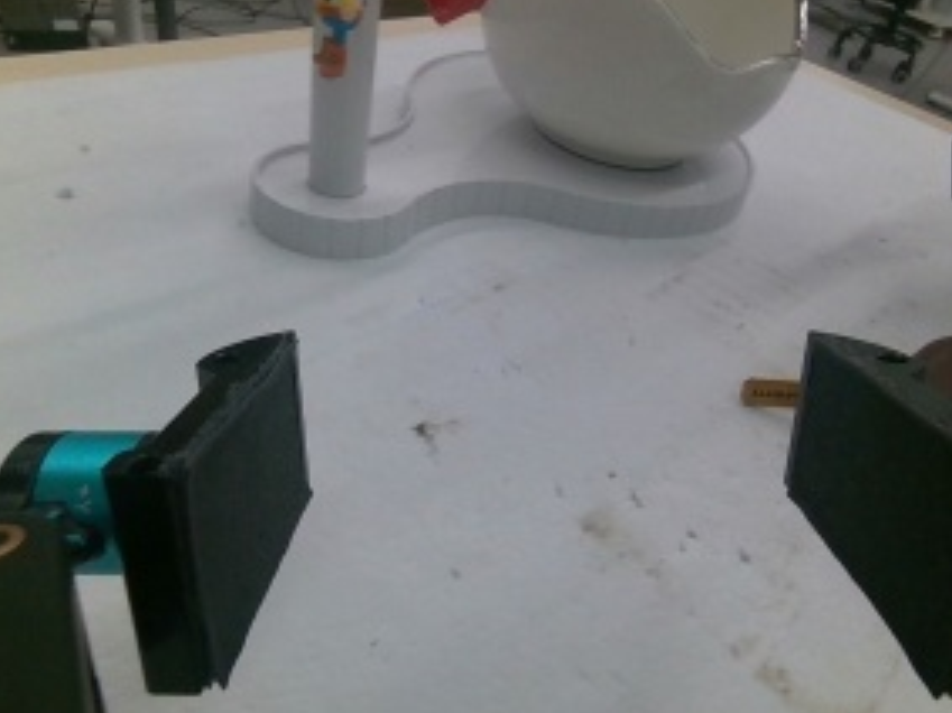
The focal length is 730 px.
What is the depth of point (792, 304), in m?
0.287
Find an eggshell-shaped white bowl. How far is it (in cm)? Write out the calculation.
Location: (644, 58)
Edge pixels: (496, 68), (792, 68)
Apparent size = 792 - 496 = 296 px
Real size ≈ 11.5 cm
Depth = focal length · real size / apparent size = 730 · 11.5 / 296 = 28.4 cm
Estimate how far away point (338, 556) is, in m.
0.163
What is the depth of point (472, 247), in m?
0.272
